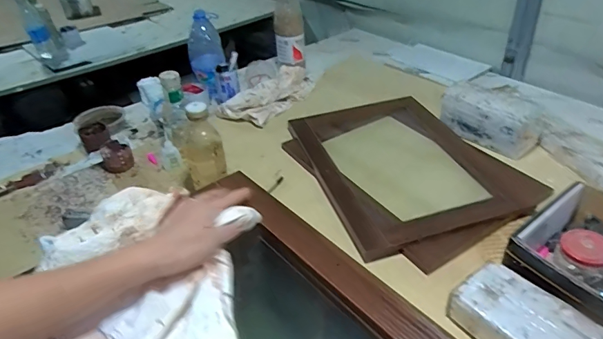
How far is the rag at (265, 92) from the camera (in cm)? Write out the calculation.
Edges: (225, 119), (304, 68)
Actual span ~ 26.4 cm
Span in pixels = sqrt((304 - 225)**2 + (119 - 68)**2) = 94 px
Focal length ~ 430 px
Distance = focal length * actual span / span in pixels = 430 * 26.4 / 94 = 120.8 cm
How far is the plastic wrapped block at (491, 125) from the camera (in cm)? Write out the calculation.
Edges: (442, 95), (539, 137)
Actual span ~ 24.6 cm
Span in pixels = sqrt((539 - 442)**2 + (137 - 95)**2) = 106 px
Distance = focal length * actual span / span in pixels = 430 * 24.6 / 106 = 99.8 cm
